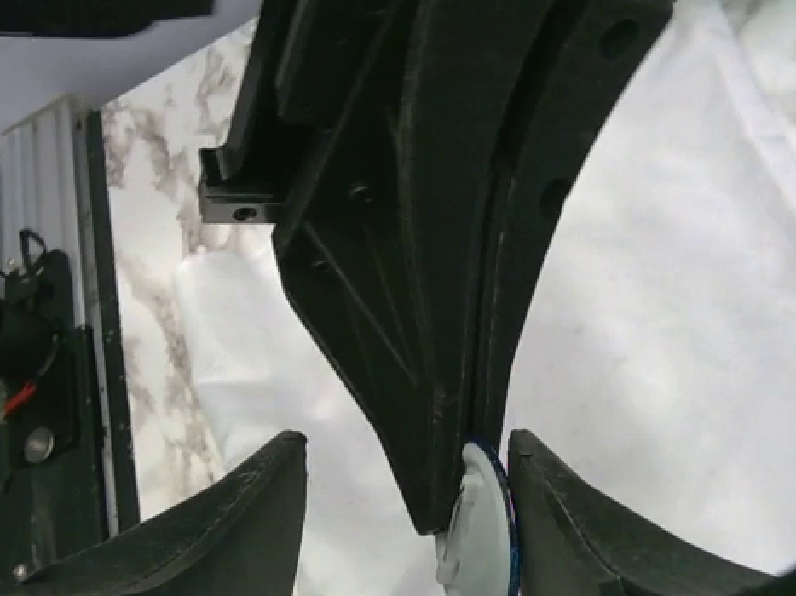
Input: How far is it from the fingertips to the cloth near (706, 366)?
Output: Looks like 29.7 centimetres.
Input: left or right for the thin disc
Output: Confirmed: right.
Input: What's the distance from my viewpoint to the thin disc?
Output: Its depth is about 14.5 centimetres.
